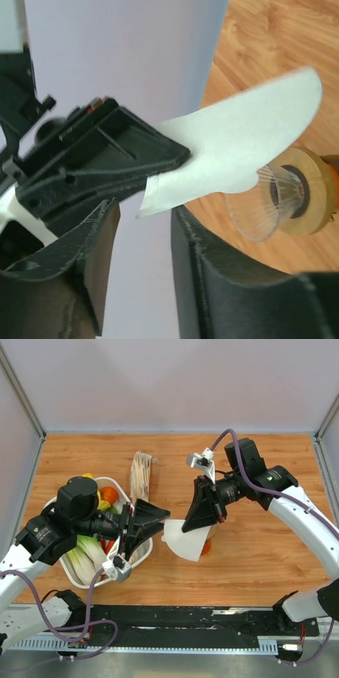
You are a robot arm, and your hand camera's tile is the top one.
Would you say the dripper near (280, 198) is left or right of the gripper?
Right

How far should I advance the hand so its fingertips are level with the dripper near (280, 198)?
10.4 cm

